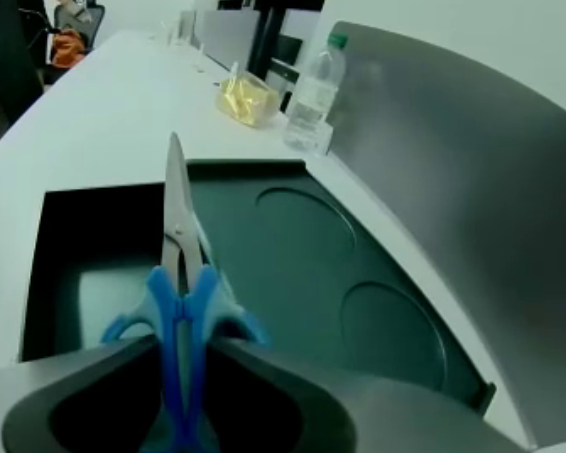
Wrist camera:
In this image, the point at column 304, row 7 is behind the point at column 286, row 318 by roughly 1.148 meters.
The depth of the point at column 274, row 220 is 0.194 meters.
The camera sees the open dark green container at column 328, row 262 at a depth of 0.183 meters.
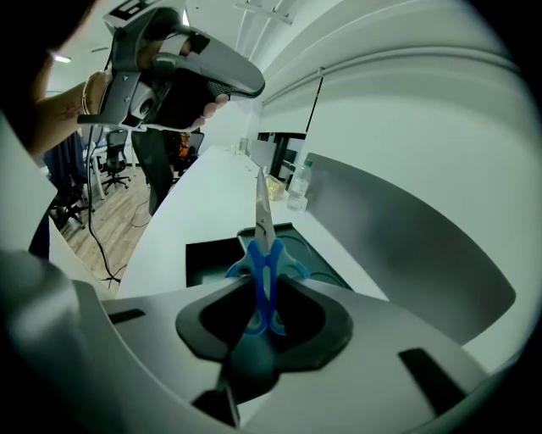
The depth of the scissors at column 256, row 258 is 0.104 meters.
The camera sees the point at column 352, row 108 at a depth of 0.560 meters.
